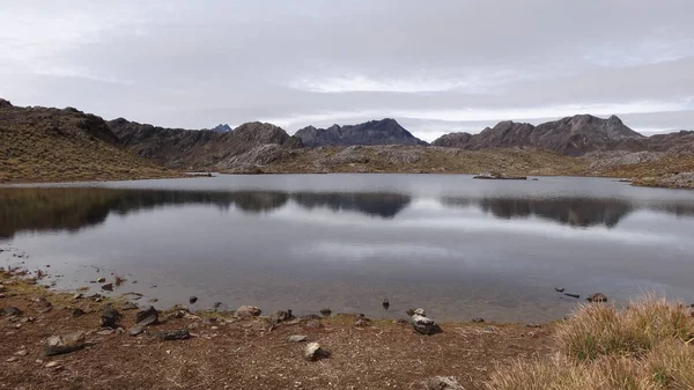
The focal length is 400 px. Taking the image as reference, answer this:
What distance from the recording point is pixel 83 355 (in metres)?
13.8

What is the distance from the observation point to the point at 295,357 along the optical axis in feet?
46.9

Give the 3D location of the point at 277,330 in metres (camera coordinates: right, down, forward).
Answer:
(-3.08, 5.96, 17.45)

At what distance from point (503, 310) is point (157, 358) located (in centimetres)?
1784

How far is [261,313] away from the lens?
21.3 m

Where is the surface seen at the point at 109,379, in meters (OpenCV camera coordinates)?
(-7.35, 5.68, 12.25)

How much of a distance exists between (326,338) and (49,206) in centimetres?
6718

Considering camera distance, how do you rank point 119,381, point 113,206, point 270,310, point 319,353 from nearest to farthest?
1. point 119,381
2. point 319,353
3. point 270,310
4. point 113,206

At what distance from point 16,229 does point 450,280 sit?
4781 cm

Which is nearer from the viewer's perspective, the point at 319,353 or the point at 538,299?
the point at 319,353

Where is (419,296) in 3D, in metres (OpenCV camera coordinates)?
(4.50, 6.33, 24.66)

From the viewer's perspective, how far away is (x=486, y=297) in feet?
81.2

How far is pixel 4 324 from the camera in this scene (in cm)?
1697

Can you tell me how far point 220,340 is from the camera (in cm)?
1580

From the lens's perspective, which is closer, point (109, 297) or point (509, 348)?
point (509, 348)

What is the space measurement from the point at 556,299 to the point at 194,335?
2119 centimetres

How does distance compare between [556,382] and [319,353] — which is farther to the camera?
[319,353]

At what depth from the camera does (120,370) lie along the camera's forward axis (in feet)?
42.0

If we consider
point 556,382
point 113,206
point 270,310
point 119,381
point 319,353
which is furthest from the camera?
point 113,206

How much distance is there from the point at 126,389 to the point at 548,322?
63.7ft

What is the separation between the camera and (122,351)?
1444 centimetres

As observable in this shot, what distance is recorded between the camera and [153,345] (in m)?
15.0

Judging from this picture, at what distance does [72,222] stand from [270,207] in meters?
30.8
